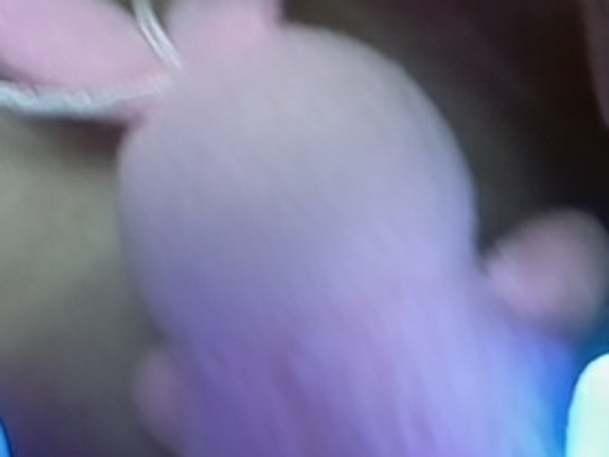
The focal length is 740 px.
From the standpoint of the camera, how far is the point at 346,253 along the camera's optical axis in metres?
0.069

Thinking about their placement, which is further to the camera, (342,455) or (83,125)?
(83,125)

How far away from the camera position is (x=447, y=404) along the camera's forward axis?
0.228 ft

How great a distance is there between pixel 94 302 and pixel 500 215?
0.056 m

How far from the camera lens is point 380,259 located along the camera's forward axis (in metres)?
0.070

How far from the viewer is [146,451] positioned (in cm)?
9.9

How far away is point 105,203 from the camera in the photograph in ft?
0.318

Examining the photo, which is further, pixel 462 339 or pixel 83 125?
pixel 83 125

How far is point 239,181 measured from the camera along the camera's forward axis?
2.75 inches

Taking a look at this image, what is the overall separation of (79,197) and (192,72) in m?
0.032

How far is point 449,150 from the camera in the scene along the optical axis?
76 millimetres

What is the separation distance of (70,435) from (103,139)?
0.127 ft

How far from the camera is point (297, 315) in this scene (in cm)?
6.9

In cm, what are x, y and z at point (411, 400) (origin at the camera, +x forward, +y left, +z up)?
(6.9, -1.0, -1.5)

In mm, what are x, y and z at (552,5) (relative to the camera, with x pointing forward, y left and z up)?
(93, -32, 28)

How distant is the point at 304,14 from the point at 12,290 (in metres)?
0.054

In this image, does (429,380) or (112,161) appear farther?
(112,161)

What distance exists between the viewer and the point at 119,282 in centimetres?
9.8

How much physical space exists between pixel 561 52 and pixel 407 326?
0.158 feet

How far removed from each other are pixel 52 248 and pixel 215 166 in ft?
0.120

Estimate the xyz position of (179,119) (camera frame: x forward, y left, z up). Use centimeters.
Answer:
(7.2, 1.2, 1.1)
